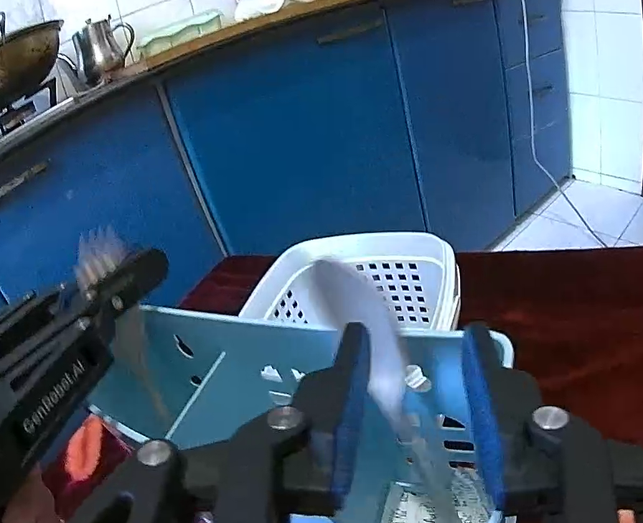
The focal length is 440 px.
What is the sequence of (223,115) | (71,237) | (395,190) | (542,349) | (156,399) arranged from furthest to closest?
(395,190) > (223,115) > (71,237) > (542,349) > (156,399)

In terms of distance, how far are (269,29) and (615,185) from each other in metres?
1.313

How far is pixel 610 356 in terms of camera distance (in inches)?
9.78

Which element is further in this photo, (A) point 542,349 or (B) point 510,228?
(B) point 510,228

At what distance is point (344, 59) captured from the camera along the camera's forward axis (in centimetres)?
76.4

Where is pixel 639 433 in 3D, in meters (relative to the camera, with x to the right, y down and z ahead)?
(0.180, 0.109, 0.196)

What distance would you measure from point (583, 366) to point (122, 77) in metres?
0.661

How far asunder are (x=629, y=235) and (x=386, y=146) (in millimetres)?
841

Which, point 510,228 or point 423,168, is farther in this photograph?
point 510,228

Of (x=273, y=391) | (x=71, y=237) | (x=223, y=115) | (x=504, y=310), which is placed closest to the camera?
(x=273, y=391)

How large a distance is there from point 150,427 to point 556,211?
1427mm

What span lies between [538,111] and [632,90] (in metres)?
0.341

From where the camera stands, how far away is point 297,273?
310mm

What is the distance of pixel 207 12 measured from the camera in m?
1.007

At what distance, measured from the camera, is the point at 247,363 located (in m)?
0.198

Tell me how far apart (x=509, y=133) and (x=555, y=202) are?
397 mm

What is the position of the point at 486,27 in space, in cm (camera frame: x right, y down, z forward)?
(39.8, -59.2, 94.0)

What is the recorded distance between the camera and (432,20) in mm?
841

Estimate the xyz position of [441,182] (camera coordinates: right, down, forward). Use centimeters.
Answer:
(29.0, -19.3, 103.0)

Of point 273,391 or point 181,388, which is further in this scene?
point 181,388

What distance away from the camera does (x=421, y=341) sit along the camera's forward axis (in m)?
0.147

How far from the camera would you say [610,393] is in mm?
227

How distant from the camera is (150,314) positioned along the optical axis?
0.214 meters
